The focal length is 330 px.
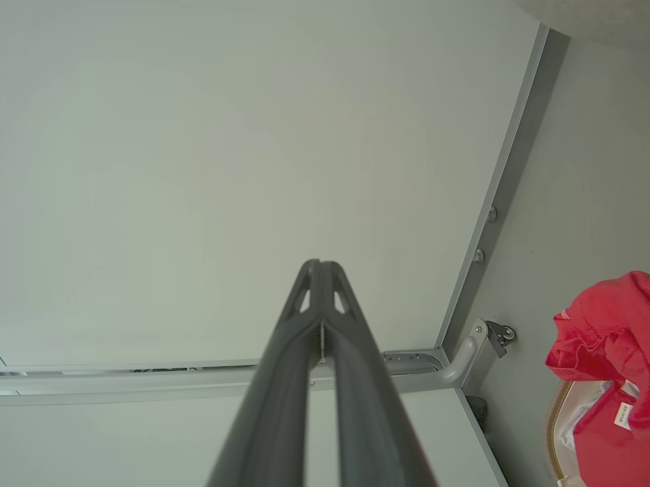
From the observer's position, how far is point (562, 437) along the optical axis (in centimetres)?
44.0

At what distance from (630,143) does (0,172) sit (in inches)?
40.52

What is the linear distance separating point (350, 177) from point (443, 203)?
209 mm

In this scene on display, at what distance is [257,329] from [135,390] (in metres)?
0.319

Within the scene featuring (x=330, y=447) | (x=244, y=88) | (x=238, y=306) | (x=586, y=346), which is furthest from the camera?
(x=238, y=306)

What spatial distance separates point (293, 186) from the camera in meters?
0.650

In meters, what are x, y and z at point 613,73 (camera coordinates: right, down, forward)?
(0.435, -0.257, 0.499)

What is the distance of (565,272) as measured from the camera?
603mm

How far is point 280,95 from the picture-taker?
1.838 ft

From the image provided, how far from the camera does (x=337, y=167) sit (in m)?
0.639

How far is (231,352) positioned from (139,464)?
31.0 centimetres

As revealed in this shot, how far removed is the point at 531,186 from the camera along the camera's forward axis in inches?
26.84

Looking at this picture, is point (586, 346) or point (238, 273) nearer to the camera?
point (586, 346)

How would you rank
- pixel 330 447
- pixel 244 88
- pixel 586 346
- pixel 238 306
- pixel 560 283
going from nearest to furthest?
pixel 586 346 → pixel 244 88 → pixel 560 283 → pixel 330 447 → pixel 238 306

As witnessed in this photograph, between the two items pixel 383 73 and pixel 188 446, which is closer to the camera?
pixel 383 73

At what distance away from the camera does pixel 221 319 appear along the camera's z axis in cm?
81.0

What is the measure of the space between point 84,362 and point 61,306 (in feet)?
0.669

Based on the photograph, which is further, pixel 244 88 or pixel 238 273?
pixel 238 273

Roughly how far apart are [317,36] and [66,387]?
3.096 feet

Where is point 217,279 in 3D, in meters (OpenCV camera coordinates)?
(-0.244, 0.083, 0.745)

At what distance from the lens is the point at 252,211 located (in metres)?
0.667

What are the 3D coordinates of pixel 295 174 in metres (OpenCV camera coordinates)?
(-0.057, -0.133, 0.637)

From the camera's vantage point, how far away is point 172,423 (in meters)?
0.710
